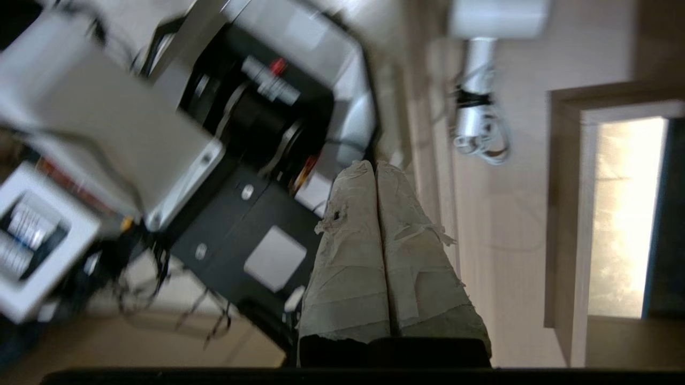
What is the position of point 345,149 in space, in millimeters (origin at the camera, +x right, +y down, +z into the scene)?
(2, -87, 680)

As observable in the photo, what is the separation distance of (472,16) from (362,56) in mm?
199

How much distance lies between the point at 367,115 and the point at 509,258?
373 mm

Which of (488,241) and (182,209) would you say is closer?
(182,209)

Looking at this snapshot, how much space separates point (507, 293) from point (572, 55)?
16.73 inches

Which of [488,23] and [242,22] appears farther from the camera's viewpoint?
[242,22]

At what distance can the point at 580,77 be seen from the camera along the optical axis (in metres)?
0.52

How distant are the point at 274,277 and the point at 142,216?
178mm

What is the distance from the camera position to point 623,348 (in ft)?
1.85

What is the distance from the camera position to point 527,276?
24.93 inches

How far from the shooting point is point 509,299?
0.66m

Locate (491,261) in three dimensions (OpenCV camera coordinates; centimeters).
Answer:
(27.6, 12.7, 64.5)

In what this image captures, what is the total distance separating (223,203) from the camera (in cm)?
43.9

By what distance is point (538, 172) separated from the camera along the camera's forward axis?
0.57 meters

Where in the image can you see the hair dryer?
[473,64]

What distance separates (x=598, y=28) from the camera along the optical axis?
1.628 ft

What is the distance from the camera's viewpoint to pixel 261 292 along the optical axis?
435 mm
